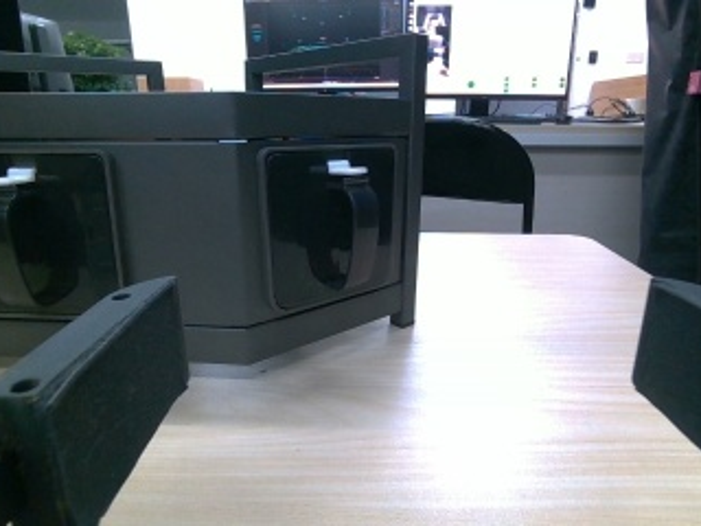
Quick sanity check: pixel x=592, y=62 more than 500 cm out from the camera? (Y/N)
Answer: N
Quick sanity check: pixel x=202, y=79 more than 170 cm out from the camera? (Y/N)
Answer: Y
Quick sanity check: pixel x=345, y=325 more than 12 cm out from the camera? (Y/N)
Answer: Y
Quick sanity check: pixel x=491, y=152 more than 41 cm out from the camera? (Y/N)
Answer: Y
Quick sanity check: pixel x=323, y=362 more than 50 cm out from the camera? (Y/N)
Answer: N
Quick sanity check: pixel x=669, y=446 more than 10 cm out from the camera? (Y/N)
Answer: Y
